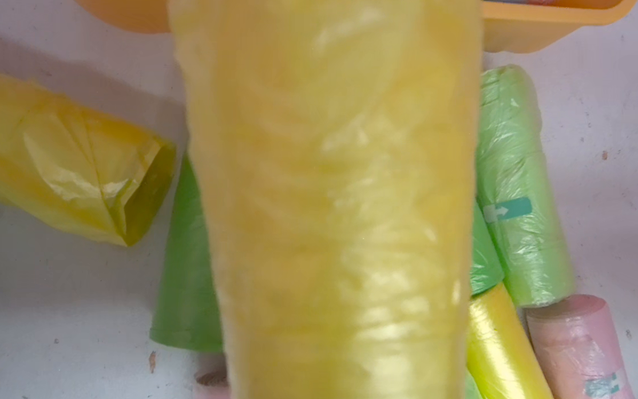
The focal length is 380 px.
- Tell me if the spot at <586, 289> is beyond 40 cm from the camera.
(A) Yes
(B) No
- (B) No
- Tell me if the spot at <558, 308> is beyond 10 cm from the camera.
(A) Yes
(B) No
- (A) Yes
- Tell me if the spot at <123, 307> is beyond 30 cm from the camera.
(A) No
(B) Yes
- (A) No
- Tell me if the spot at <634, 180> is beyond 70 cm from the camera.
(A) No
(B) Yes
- (A) No
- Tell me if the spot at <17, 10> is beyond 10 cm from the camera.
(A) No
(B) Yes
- (B) Yes
